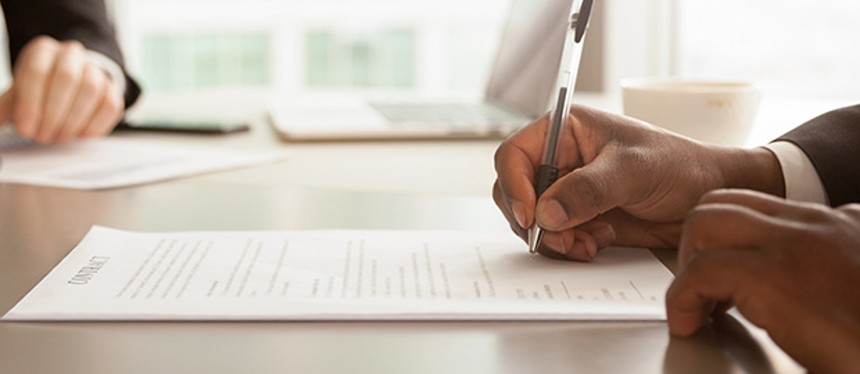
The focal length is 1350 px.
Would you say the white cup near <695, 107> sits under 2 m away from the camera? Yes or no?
Yes.
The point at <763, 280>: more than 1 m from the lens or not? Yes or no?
No.
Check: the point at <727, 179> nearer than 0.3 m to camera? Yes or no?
No.
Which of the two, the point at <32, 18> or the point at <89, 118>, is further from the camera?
That's the point at <32, 18>.
